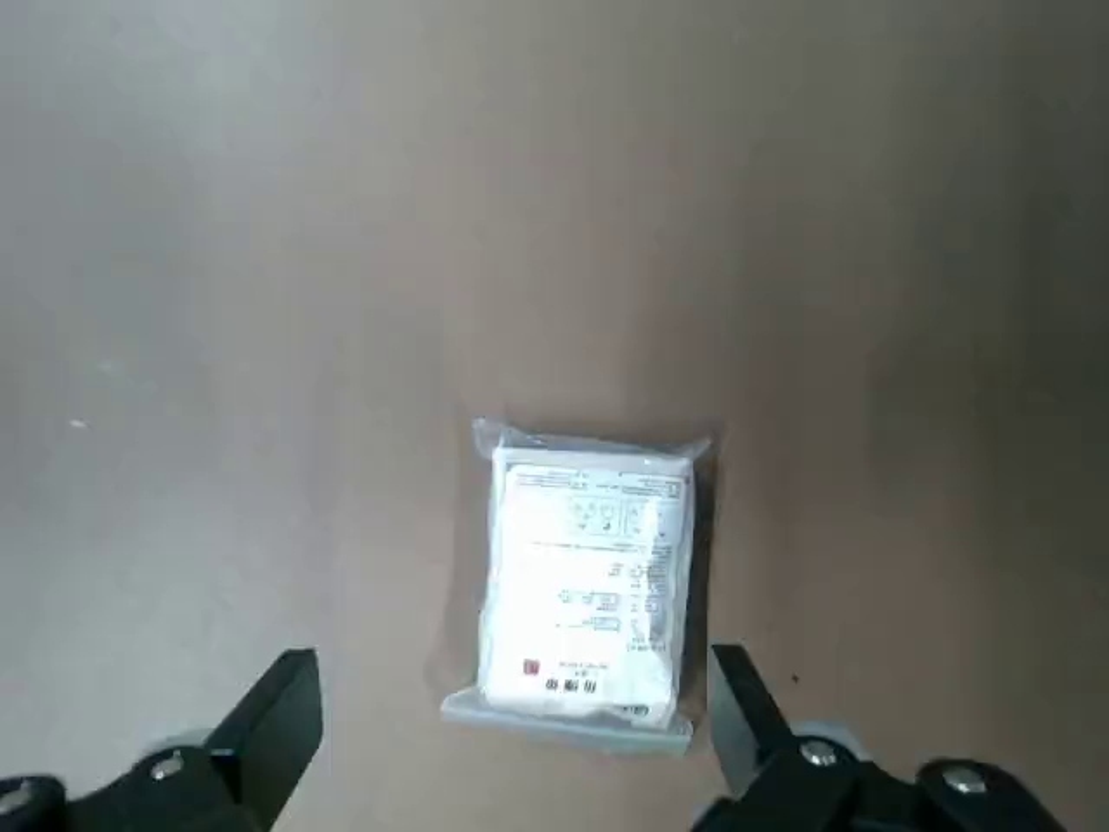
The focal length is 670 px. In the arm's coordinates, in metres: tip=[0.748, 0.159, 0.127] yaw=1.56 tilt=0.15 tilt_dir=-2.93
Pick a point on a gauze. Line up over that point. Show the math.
Gauze: at (588, 581)
Going straight down, the gripper lands at: (544, 569)
Offset right in the picture: about 0.017 m
Offset up in the picture: about -0.004 m
Picture right, in the arm's axes = (cos(yaw), sin(yaw)) = (cos(1.56), sin(1.56)) = (0.011, 1.000)
Picture up, in the arm's axes = (-sin(yaw), cos(yaw)) = (-1.000, 0.011)
Move = offset right * picture right + offset up * picture up = 0.017 * (0.011, 1.000) + (-0.004) * (-1.000, 0.011) = (0.004, 0.017) m
New position = tip + move = (0.748, 0.159) + (0.004, 0.017) = (0.752, 0.176) m
Distance to move = sqrt(0.004^2 + 0.017^2) = 0.017 m
Lined up to begin with (within 0.02 m)? 0.017 < 0.02, so yes
